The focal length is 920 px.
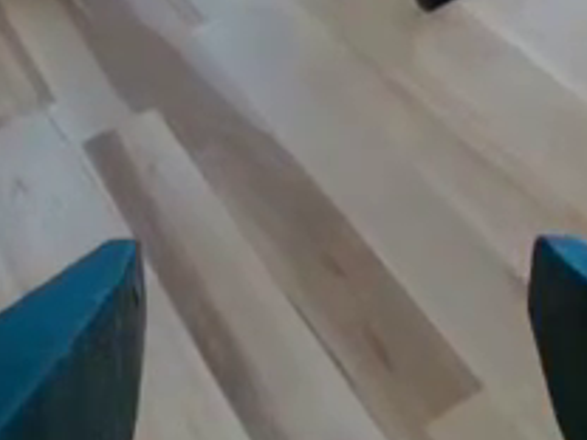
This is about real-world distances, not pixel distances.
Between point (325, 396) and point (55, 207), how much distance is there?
6.87 inches

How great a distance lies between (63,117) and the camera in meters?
0.501

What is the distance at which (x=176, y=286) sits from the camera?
41.8cm

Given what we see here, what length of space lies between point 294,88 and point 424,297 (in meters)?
0.149

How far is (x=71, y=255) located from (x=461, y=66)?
0.725 feet

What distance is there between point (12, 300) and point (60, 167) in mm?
81

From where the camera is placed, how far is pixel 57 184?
1.536ft

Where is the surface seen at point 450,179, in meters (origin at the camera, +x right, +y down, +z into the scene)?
(0.073, -0.020, 0.435)

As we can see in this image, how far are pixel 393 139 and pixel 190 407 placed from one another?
0.543ft

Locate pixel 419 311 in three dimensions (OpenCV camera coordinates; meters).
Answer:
(0.052, 0.037, 0.392)

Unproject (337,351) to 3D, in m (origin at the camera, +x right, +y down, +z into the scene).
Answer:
(0.018, 0.053, 0.386)

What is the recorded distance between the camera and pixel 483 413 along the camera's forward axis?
36.0cm

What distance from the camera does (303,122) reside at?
471 mm

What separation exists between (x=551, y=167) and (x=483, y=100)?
5.5 cm

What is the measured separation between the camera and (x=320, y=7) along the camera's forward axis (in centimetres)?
53.0

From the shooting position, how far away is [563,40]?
18.96 inches

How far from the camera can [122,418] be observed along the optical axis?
0.312 feet

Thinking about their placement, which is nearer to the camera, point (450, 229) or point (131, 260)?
point (131, 260)

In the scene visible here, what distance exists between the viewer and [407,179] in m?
0.438
